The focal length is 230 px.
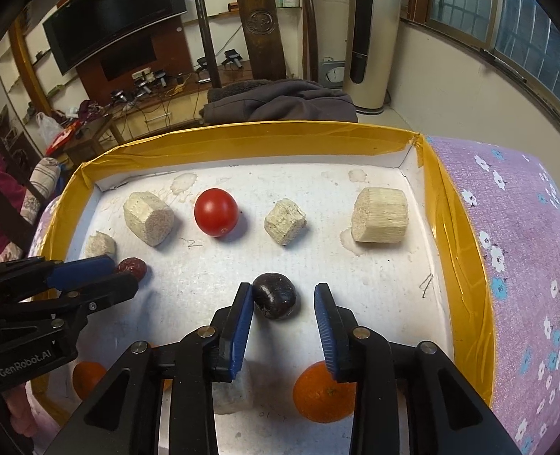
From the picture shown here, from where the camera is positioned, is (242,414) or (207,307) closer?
(242,414)

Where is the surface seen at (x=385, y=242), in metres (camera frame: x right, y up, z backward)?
(0.066, -0.009, -0.131)

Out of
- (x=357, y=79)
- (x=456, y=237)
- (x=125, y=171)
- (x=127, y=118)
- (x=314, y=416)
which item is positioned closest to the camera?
(x=314, y=416)

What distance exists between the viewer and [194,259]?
14.6 centimetres

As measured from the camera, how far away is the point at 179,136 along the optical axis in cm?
15.4

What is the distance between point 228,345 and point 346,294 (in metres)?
0.083

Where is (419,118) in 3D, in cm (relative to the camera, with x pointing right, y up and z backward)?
(102.0, 80.3, -130.0)

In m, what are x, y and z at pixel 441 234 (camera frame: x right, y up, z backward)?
(0.111, -0.004, -0.127)

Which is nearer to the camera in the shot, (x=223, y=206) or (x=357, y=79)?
(x=223, y=206)

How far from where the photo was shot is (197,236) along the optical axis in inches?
6.09

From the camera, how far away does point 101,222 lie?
0.546 ft

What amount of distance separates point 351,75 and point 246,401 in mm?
1835

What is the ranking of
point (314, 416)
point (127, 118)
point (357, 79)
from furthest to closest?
point (357, 79) > point (127, 118) > point (314, 416)

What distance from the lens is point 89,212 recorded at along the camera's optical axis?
16.7 centimetres

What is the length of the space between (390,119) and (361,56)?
1.886 feet

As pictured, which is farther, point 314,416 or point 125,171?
point 125,171

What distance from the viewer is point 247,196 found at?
0.169 metres

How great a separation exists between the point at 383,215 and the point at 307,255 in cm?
5.4

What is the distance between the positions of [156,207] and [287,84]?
668 millimetres

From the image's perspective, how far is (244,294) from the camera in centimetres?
10.6

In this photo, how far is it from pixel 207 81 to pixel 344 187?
1.569 metres

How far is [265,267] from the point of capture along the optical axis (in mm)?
141

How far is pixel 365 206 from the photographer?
13.0 cm
